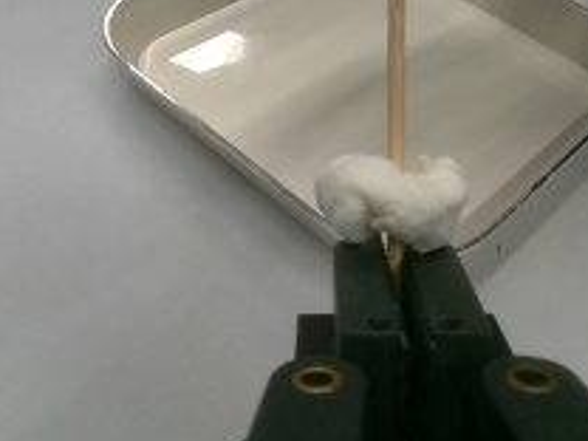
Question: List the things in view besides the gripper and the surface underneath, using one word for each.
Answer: tray, stick, cotton

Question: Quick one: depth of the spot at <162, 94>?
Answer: approx. 18.9 centimeters

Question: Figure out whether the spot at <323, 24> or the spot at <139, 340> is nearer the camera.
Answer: the spot at <139, 340>

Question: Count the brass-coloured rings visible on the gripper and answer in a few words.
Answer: Two brass-coloured rings.

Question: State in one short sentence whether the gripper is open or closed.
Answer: The gripper is closed around a thin stick.

